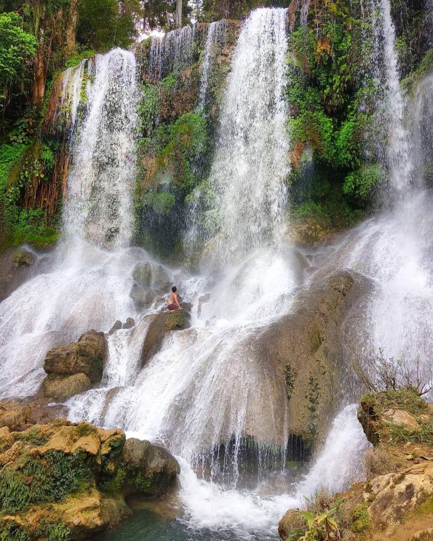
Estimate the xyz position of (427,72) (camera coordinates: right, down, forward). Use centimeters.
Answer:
(750, -702, 1552)

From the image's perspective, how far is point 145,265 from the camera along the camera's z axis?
56.1ft

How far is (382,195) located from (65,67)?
669 inches

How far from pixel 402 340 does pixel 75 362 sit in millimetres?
8307

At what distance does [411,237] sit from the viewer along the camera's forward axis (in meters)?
13.3

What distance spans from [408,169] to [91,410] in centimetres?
1341

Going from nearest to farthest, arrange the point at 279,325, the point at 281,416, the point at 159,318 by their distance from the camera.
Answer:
the point at 281,416 < the point at 279,325 < the point at 159,318

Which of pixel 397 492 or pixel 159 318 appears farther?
pixel 159 318

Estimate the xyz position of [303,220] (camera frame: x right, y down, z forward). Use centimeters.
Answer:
(332, -191, 1670)

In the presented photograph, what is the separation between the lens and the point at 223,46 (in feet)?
64.5

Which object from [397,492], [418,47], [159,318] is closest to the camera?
[397,492]

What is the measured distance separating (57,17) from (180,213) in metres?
13.9

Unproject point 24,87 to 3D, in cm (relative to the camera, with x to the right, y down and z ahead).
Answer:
(-955, -912, 2177)

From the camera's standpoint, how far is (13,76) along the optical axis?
20.3 metres

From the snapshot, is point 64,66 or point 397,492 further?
point 64,66

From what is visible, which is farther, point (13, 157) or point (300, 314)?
point (13, 157)

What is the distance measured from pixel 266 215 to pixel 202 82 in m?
7.24

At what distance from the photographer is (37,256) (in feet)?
62.1

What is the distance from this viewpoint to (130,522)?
22.9 ft

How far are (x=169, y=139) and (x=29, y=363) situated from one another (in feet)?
37.6

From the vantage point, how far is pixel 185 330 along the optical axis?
12.3m

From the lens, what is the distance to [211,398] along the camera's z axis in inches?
358

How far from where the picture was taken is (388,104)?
1666 centimetres
